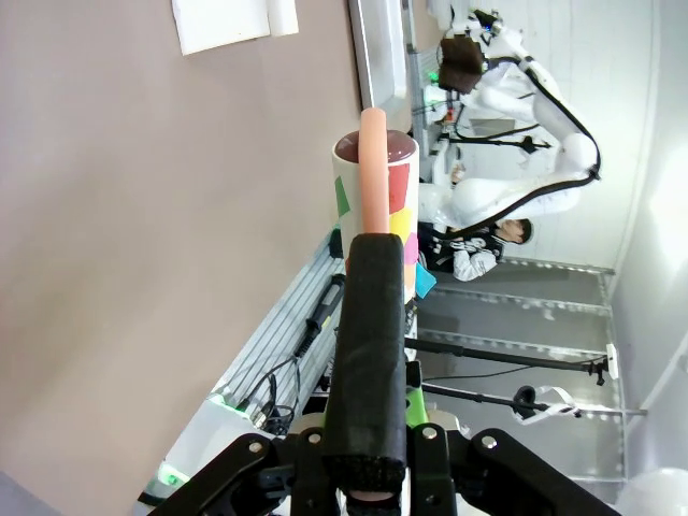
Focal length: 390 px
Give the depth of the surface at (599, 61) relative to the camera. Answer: 276.9 cm or so.
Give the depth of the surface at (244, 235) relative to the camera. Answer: 44.8 cm or so.
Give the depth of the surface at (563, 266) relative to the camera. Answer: 409.9 cm or so.
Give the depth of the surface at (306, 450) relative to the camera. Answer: 9.0 cm or so.
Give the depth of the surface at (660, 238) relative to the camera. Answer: 261.1 cm or so.
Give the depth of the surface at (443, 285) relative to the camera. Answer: 412.3 cm or so.
